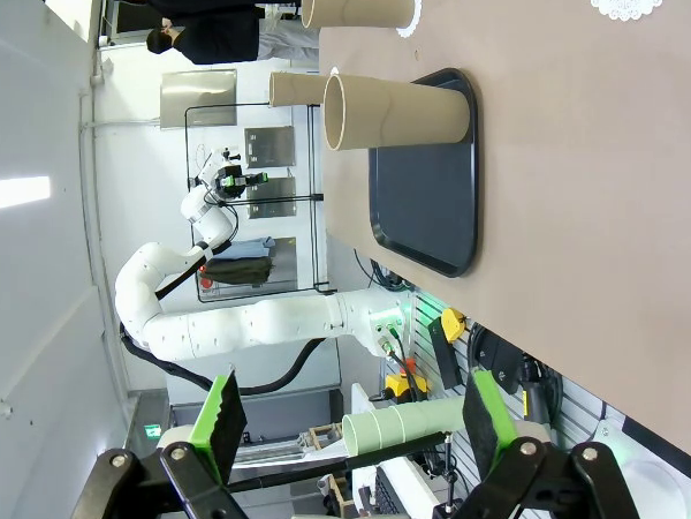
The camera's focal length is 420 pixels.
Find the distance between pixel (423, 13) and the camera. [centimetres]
Approx. 52.2 centimetres.
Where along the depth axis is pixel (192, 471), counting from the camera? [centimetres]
Approx. 8.7 centimetres.
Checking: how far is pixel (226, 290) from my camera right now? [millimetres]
Approx. 4233 millimetres.
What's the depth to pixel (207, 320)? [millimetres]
Approx. 939 millimetres.
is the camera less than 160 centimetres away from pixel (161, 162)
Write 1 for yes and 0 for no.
0
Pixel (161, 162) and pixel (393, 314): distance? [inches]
Approx. 149.2 inches.
